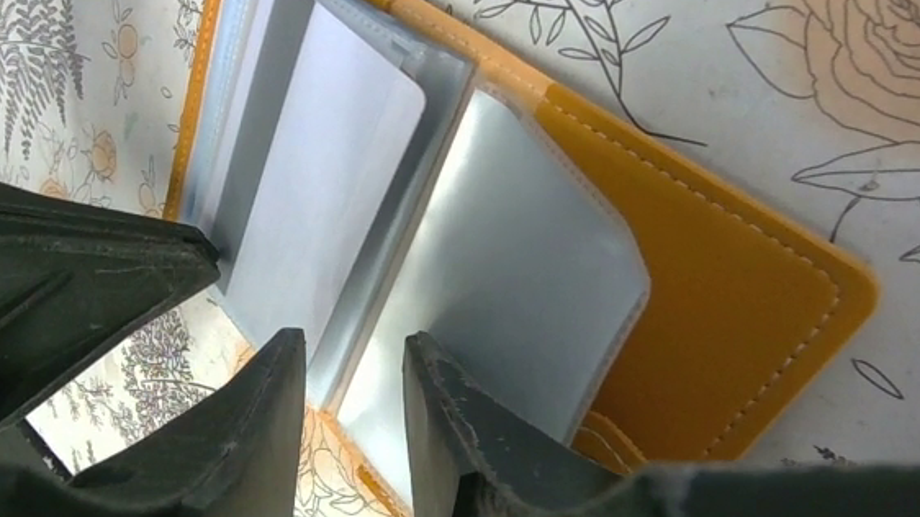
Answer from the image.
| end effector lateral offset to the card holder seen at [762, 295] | right 6.2 cm |
